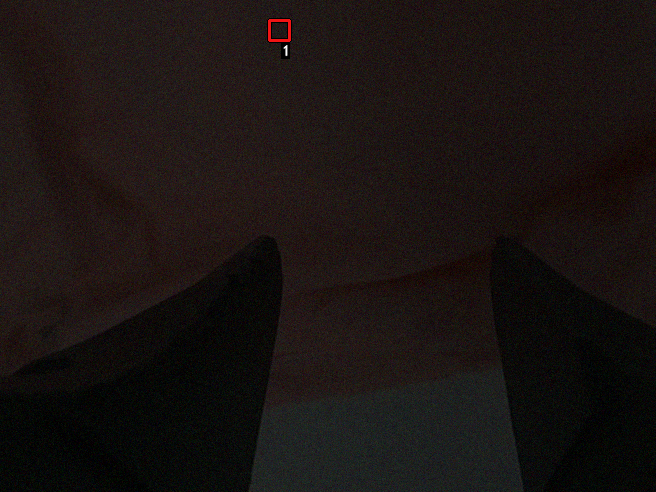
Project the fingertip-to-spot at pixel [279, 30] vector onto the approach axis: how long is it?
4.6 inches
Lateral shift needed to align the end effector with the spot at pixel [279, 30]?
1.7 inches left
